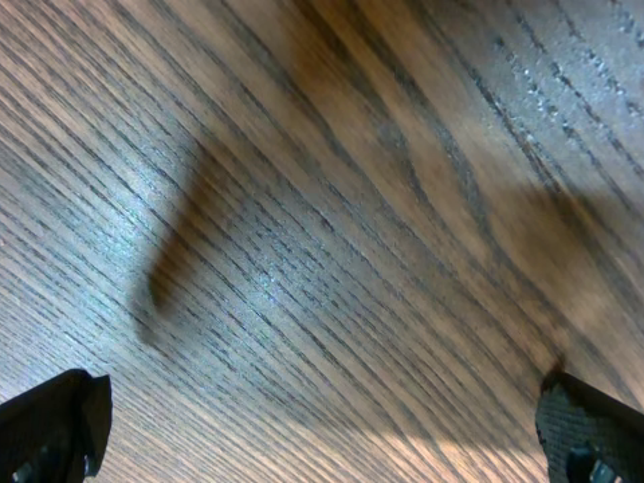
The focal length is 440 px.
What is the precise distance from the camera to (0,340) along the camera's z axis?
11.3 centimetres

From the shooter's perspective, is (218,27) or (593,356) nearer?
(218,27)

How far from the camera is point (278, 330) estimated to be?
0.100 m

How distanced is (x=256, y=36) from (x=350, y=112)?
20mm

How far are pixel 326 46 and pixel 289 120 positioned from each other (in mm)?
14

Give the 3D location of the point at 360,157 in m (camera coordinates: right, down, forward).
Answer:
(0.007, -0.015, 0.079)

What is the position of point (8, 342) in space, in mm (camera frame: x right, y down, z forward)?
(-84, 27, 113)

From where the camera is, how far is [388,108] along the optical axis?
0.074 m

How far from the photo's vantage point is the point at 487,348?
0.095 metres

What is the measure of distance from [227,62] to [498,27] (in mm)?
43

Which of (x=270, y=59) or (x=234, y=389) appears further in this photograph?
(x=234, y=389)

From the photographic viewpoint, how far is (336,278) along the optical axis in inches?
3.59

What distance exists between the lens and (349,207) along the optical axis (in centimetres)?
8.3

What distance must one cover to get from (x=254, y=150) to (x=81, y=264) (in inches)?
2.01

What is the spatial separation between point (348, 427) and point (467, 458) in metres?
0.032

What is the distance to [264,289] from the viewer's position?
0.311 ft

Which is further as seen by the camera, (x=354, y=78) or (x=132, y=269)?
(x=132, y=269)

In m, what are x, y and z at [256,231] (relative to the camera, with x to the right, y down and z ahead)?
(-0.013, -0.002, 0.088)

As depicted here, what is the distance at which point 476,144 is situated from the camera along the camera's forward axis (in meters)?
0.075

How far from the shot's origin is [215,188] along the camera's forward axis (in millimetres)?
85

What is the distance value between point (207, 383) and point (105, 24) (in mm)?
83
